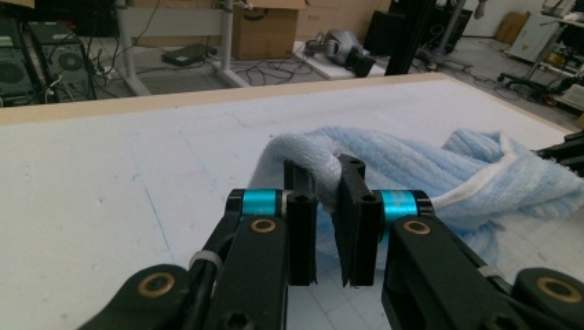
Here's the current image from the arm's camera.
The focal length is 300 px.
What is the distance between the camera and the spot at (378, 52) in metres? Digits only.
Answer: 3.09
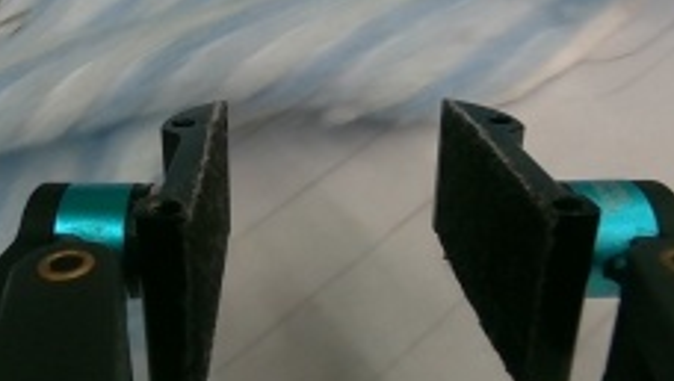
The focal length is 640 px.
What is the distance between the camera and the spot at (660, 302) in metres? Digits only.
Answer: 0.07
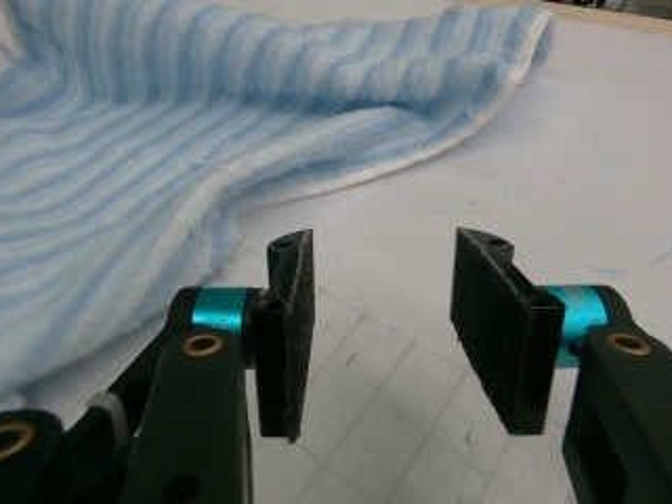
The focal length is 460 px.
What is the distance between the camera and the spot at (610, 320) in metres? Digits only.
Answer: 0.08
